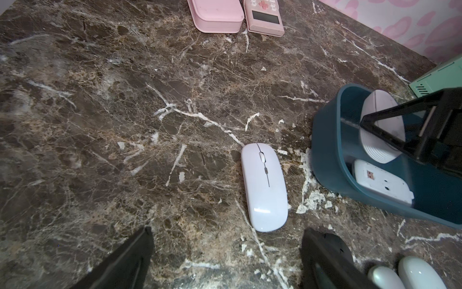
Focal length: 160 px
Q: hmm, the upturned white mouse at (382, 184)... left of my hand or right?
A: Right.
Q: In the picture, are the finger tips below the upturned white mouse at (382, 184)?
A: Yes.
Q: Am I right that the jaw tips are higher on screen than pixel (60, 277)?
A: Yes.
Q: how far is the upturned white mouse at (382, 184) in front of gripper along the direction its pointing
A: 0.137 meters.
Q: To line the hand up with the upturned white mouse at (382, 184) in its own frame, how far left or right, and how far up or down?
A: Right 0.247 meters, down 0.079 meters.
